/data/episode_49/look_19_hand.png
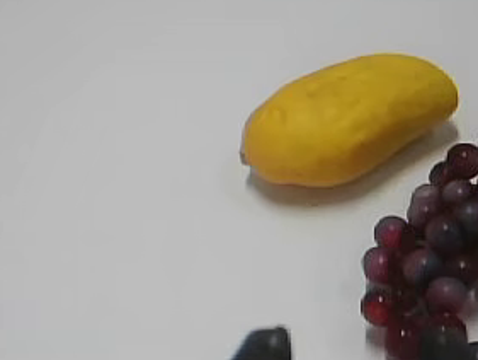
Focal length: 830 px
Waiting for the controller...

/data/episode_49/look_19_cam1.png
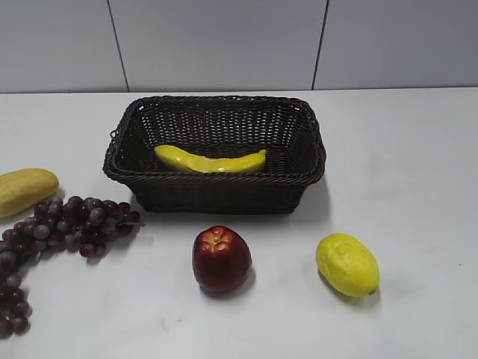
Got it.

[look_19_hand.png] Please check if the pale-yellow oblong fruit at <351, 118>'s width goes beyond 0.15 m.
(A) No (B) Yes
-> (A)
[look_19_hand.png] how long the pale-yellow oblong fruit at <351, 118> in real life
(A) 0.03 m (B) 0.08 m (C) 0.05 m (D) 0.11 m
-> (D)
